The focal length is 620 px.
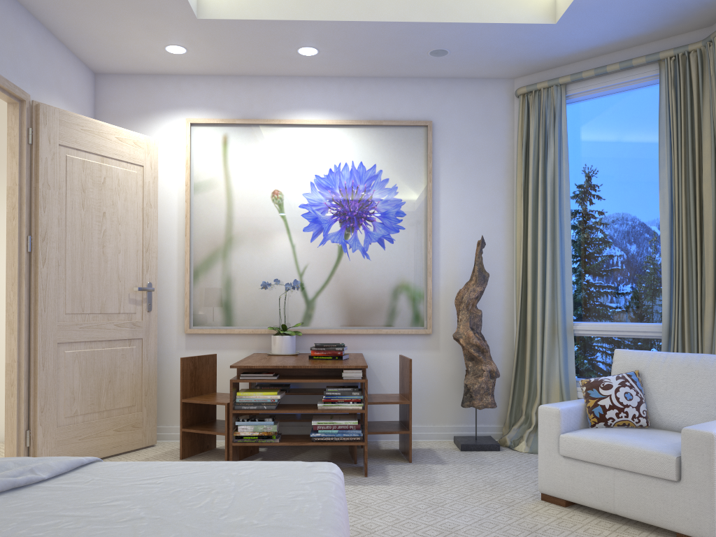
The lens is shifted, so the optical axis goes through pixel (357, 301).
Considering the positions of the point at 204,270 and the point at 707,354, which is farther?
the point at 204,270

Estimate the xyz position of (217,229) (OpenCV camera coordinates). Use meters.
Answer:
(-0.96, -0.49, 4.22)

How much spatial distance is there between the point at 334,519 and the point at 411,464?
247cm

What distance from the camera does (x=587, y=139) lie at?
4023 mm

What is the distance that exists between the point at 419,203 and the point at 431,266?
1.47 feet

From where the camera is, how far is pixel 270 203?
4234 mm

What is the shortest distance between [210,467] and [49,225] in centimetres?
241

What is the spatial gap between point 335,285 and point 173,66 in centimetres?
180

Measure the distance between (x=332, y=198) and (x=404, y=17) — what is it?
126cm

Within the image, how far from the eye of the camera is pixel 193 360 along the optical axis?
149 inches

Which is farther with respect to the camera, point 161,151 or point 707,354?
point 161,151

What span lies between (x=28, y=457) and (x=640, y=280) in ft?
11.3

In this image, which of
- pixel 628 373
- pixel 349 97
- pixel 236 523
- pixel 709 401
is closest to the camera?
pixel 236 523

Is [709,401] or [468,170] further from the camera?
[468,170]

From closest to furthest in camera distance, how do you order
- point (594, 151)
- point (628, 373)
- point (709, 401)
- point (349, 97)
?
point (709, 401), point (628, 373), point (594, 151), point (349, 97)

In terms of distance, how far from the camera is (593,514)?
8.97 feet

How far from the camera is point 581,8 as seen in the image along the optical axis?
3283 millimetres

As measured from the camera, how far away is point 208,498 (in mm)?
1284

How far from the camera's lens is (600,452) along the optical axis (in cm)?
266

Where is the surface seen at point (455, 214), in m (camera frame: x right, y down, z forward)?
(0.67, -0.60, 4.27)

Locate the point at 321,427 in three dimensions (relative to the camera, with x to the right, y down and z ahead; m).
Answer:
(-0.20, 0.68, 3.36)

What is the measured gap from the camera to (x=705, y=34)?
11.5ft

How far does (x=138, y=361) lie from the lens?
12.9ft
